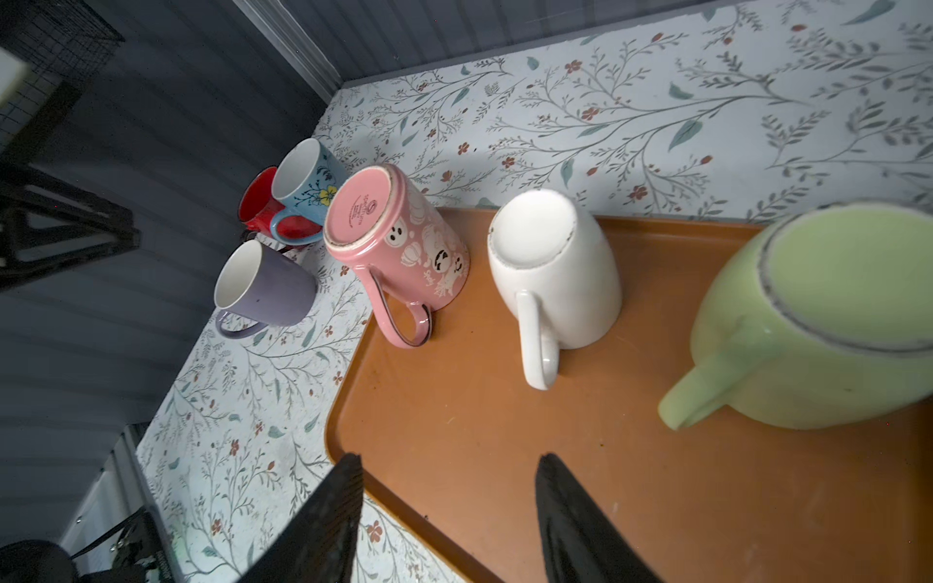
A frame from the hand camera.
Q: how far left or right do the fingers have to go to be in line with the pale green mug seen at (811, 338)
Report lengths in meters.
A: right by 0.124 meters
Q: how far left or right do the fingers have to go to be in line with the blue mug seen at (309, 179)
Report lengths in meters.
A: left by 0.161 meters
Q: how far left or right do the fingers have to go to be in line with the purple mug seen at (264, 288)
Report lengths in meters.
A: left by 0.221 meters
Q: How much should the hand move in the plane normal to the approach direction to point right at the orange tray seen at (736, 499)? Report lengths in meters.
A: right by 0.155 meters and down by 0.089 meters
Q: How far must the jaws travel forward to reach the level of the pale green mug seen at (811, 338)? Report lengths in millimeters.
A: 32 millimeters
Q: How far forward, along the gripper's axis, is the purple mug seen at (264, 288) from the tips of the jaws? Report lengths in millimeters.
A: 274 millimeters
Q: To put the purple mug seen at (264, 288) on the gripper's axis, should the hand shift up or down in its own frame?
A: down
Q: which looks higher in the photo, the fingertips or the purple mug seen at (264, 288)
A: the purple mug seen at (264, 288)
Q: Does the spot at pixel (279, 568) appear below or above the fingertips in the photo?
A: below
